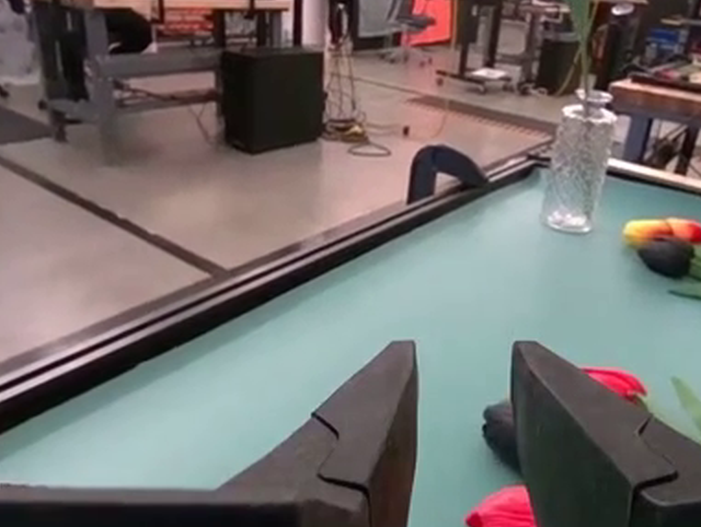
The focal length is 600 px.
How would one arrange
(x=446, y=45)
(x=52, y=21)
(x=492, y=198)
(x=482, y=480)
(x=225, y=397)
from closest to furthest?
(x=482, y=480) < (x=225, y=397) < (x=492, y=198) < (x=52, y=21) < (x=446, y=45)

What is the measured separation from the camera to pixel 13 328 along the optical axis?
1929 millimetres

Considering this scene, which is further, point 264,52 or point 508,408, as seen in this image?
point 264,52

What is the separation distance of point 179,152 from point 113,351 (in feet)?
11.35

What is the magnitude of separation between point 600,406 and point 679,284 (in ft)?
1.56

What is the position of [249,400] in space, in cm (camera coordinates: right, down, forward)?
(-5.5, 7.6, 33.8)

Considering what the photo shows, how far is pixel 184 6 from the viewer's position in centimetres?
330.4

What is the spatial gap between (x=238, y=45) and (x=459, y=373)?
378.4 cm

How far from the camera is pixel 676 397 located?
34.5cm

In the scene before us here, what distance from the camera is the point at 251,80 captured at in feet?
11.46

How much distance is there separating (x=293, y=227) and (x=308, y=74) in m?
1.39

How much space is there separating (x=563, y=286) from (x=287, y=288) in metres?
0.22

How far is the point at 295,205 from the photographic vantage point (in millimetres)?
2978

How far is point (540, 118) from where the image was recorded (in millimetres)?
4856

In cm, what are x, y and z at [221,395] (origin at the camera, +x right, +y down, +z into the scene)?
(-7.1, 7.3, 34.1)

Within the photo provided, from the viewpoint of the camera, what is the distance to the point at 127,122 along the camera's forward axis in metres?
4.12

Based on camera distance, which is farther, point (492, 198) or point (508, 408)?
point (492, 198)

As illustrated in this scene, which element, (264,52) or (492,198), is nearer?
(492,198)

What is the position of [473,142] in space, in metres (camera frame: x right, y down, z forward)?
(0.878, -0.854, 4.161)

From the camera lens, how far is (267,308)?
0.42m

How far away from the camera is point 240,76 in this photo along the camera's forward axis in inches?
140.33

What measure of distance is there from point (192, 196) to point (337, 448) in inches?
120.43

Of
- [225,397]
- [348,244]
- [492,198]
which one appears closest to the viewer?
[225,397]
